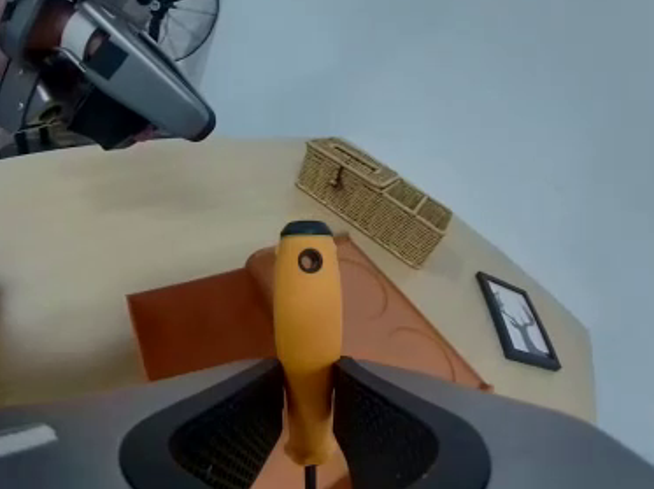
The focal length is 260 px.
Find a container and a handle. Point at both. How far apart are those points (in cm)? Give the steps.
Container: at (395, 326), depth: about 24.7 cm
Handle: at (305, 316), depth: about 10.5 cm
Difference in the image plane: about 10.3 cm
Depth difference = 24.7 - 10.5 = 14.2 cm
Total distance = sqrt(difference in the image plane^2 + depth difference^2) = sqrt(10.3^2 + 14.2^2) = 17.5 cm
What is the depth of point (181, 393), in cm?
7.0
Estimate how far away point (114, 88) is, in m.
0.118
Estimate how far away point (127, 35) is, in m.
0.114
